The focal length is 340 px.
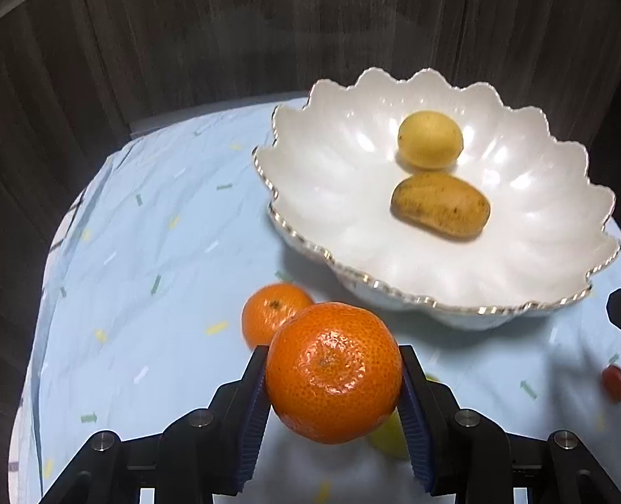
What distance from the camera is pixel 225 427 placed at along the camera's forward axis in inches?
2.84

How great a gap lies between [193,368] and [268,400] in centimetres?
12.5

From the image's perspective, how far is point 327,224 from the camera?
0.26 metres

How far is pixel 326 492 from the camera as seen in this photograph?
0.15 metres

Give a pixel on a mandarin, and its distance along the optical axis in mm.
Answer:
(334, 372), 90 mm

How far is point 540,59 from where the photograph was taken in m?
0.47

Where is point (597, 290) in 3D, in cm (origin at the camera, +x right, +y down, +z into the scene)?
(24.2, 3.0, 21.2)

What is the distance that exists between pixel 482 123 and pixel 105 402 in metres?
0.41

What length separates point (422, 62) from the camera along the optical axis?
0.50 metres

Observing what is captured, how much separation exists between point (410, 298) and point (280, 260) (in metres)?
0.12

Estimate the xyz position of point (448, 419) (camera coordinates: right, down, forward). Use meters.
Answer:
(0.033, 0.040, 0.070)

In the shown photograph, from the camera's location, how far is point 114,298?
23.6cm

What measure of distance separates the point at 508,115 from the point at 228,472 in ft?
1.21

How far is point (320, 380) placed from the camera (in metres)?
0.09

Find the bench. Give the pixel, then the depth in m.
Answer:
(143, 279), 0.246 m

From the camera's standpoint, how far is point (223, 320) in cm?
22.5

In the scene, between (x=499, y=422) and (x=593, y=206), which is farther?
(x=593, y=206)

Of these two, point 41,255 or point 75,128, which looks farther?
point 41,255

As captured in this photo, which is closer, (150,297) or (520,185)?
(150,297)
